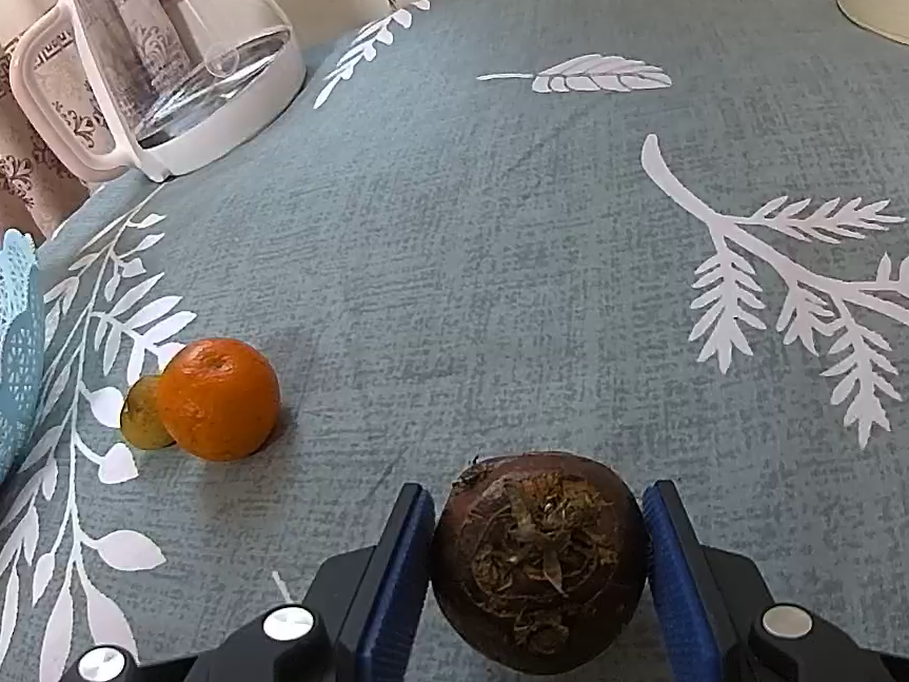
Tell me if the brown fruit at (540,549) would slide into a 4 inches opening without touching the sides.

Yes

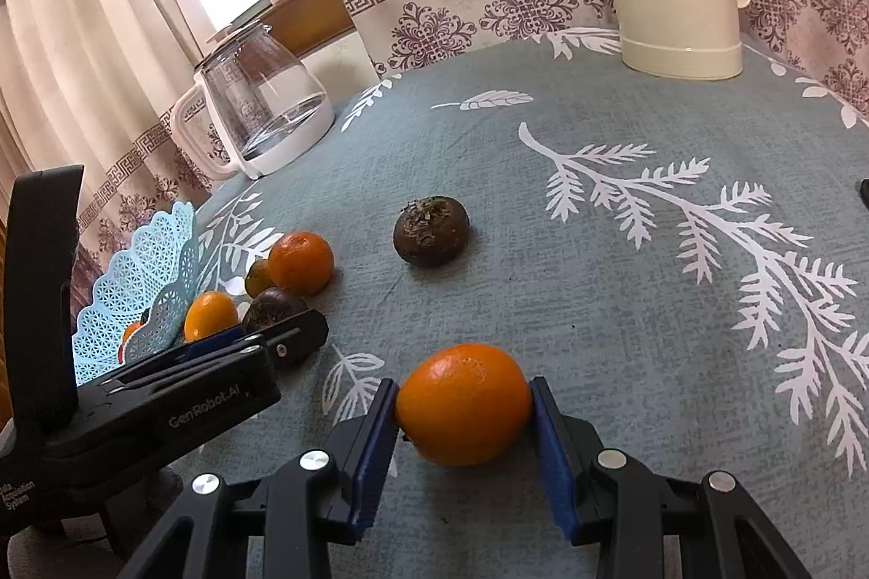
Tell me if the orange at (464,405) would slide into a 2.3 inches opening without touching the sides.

Yes

